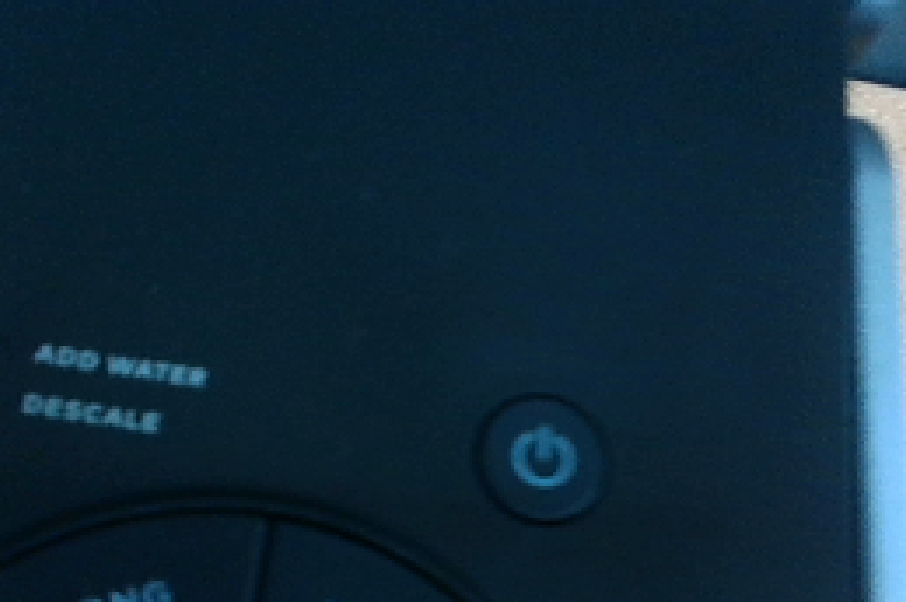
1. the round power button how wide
About 0.5 inches
